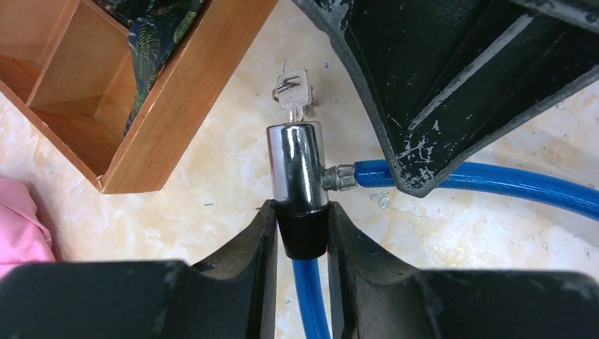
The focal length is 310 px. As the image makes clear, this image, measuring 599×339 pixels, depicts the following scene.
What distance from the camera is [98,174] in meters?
0.186

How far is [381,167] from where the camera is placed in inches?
5.07

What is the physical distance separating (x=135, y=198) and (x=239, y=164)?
95 mm

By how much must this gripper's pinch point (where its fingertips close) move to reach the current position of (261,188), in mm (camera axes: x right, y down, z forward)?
(-29, -7, 55)

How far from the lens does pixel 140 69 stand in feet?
0.571

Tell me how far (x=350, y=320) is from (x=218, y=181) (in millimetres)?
163

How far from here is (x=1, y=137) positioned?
283 millimetres

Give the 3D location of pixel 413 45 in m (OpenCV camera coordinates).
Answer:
(0.030, -0.034, 0.084)

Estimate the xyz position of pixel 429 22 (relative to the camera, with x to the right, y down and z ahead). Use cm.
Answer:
(3.3, -3.8, 7.9)

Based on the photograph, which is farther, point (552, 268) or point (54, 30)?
point (54, 30)

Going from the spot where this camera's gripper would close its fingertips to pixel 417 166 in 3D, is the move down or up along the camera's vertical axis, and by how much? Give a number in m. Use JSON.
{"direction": "up", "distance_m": 0.020}

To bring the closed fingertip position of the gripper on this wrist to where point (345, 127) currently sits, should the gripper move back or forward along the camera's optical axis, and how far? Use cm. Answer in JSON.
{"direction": "forward", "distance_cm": 3.8}

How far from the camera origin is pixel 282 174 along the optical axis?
12.8 centimetres

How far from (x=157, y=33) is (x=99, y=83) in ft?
0.351

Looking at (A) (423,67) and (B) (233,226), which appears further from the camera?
(B) (233,226)

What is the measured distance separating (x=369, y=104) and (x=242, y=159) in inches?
5.13

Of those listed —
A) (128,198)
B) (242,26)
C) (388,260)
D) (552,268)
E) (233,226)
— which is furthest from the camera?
(128,198)

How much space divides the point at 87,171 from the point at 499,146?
240 mm

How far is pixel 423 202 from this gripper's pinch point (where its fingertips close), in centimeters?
7.2

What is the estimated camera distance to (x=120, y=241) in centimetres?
24.0

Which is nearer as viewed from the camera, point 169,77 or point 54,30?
point 169,77

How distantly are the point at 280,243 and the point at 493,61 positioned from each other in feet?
0.503

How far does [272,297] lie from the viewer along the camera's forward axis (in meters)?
0.103

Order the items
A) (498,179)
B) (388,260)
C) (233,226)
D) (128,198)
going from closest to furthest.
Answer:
(388,260)
(498,179)
(233,226)
(128,198)

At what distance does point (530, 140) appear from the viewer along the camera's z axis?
159 mm

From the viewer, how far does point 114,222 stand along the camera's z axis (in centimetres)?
24.1

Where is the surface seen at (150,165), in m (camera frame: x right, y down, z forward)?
(-0.102, -0.003, 0.200)
